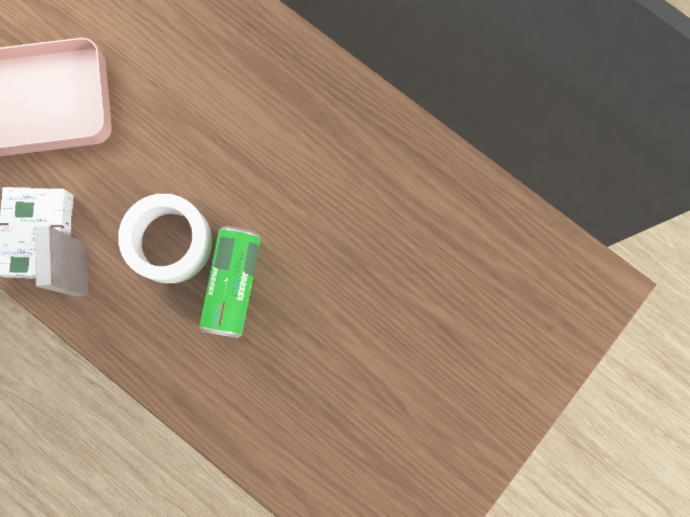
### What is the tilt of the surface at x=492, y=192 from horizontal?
0°

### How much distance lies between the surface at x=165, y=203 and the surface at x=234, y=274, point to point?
126 mm

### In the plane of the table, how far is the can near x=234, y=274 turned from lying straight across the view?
80°

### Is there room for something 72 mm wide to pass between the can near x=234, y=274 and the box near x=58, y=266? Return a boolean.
true

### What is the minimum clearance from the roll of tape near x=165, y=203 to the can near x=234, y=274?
11 mm

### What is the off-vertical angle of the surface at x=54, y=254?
1°

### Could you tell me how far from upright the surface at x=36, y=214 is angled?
90°

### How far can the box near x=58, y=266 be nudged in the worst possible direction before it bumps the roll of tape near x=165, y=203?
55 mm

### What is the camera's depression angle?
82°

